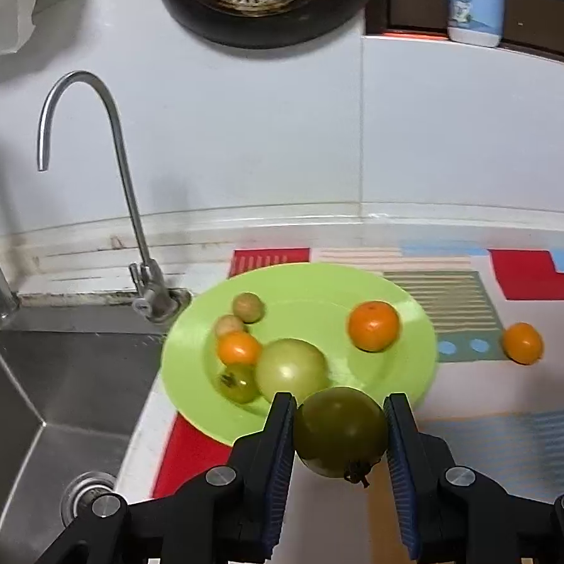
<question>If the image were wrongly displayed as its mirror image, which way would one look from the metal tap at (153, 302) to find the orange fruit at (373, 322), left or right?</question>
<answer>Left.</answer>
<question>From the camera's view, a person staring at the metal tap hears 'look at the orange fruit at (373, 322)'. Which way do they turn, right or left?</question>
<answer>Right.</answer>
